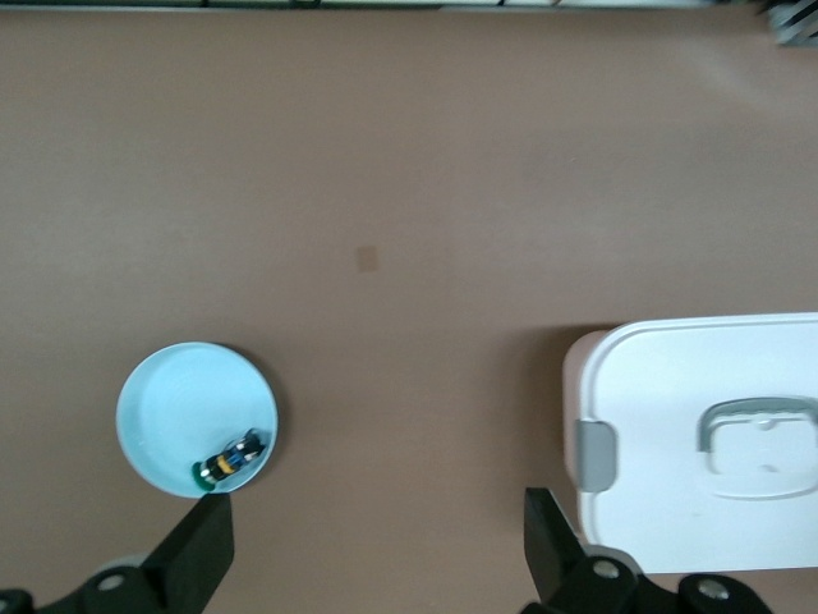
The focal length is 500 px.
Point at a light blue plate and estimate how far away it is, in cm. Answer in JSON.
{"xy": [194, 397], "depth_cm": 59.0}
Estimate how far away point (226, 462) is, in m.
0.557
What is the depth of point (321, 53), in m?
0.566
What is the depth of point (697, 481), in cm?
44.4
